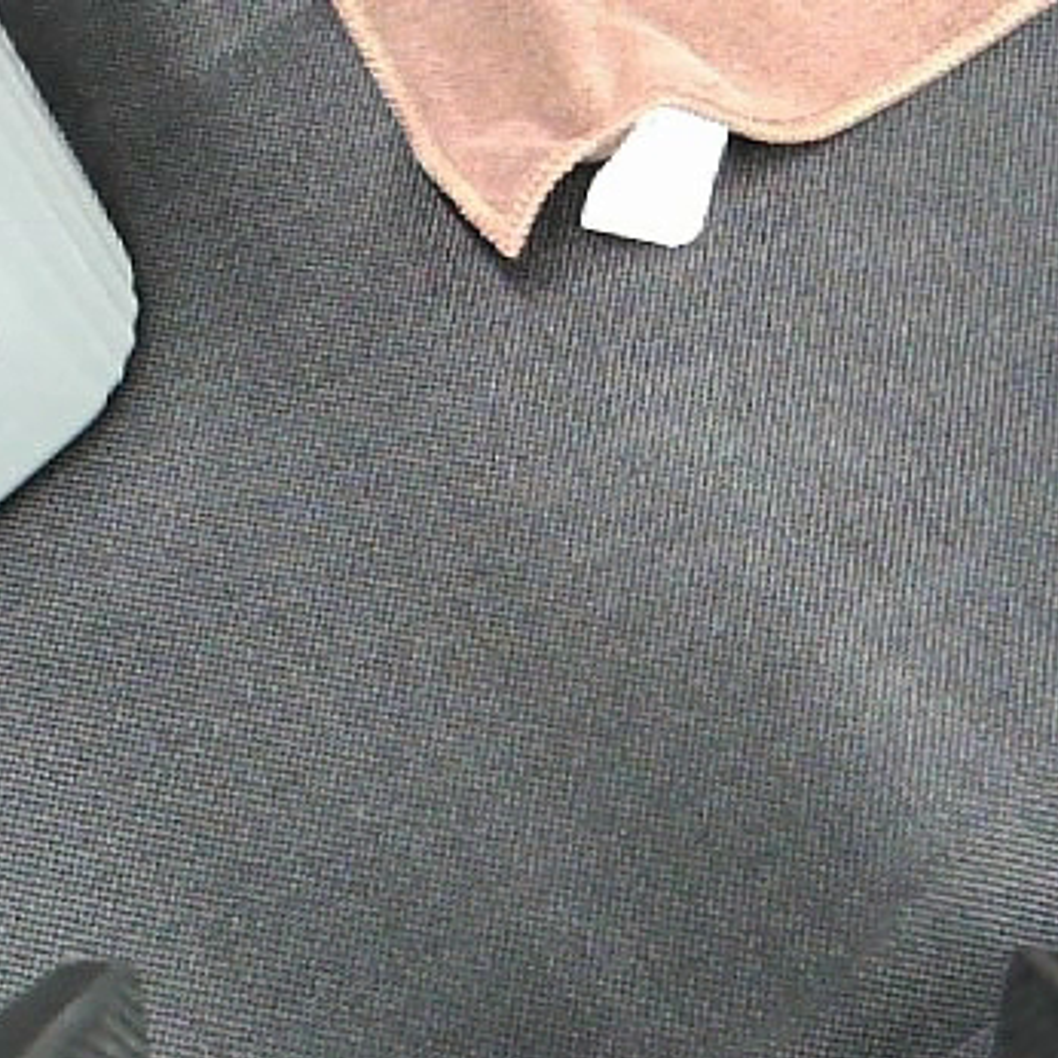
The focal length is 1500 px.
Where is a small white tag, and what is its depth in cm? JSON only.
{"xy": [649, 197], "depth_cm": 34.6}
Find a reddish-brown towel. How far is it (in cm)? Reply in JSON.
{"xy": [506, 90], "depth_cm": 36.2}
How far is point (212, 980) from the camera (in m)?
0.318
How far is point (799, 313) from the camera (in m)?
0.348
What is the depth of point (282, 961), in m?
0.318
